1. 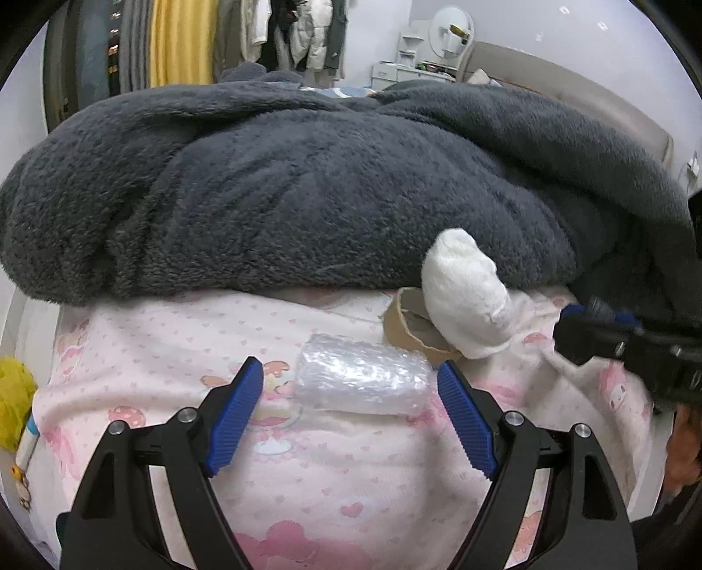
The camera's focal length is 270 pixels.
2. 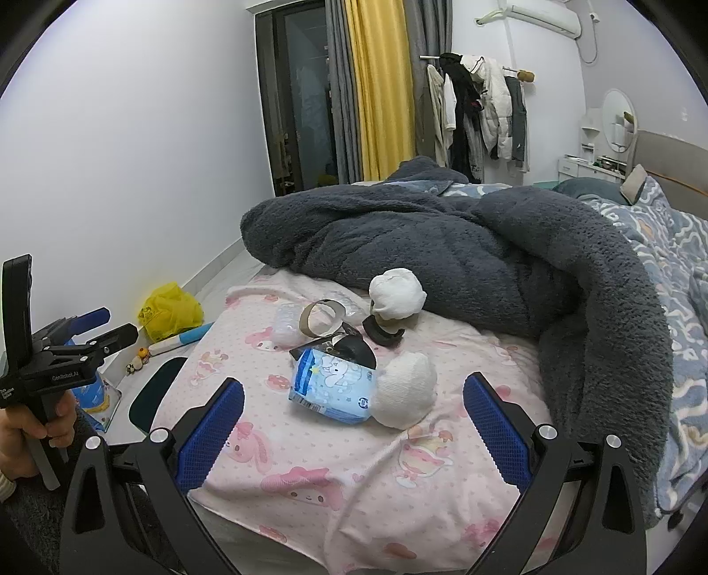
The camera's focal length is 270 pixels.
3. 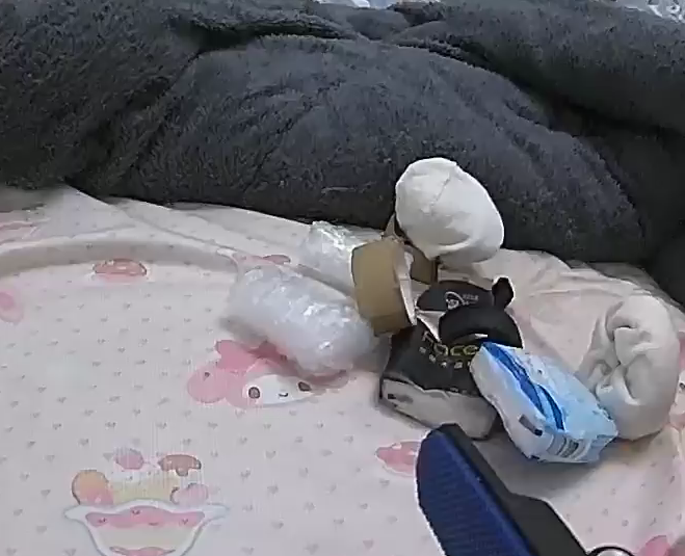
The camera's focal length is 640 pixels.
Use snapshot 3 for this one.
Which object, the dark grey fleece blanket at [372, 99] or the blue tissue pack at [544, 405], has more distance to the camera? The dark grey fleece blanket.
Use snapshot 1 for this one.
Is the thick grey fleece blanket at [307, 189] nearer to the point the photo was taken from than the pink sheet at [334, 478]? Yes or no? No.
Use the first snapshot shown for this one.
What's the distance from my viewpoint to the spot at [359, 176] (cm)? 15.8 centimetres.
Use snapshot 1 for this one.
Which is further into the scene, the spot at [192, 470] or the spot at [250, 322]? The spot at [250, 322].
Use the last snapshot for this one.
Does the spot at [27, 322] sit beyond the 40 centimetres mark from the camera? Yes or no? No.
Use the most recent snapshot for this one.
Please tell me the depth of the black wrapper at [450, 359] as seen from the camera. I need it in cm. 29.9 centimetres.
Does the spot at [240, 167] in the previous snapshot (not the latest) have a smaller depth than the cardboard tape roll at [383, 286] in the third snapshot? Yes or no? No.
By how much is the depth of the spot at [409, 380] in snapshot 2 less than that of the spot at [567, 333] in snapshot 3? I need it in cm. 15.5 centimetres.
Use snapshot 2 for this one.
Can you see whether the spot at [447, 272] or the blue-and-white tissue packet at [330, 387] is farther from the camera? The spot at [447, 272].
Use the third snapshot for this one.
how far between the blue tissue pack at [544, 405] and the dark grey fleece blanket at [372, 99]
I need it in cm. 26.2 centimetres.
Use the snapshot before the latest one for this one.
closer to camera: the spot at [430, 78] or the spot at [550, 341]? The spot at [550, 341].
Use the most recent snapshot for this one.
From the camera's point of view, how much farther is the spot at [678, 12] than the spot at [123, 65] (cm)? 96.8 centimetres.
